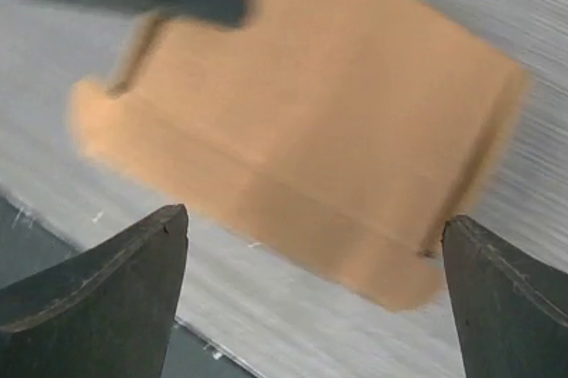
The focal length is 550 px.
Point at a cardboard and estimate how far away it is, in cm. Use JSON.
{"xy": [331, 127], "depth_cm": 20.1}
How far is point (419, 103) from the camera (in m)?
0.205
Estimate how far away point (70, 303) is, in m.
0.083
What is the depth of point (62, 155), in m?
0.308
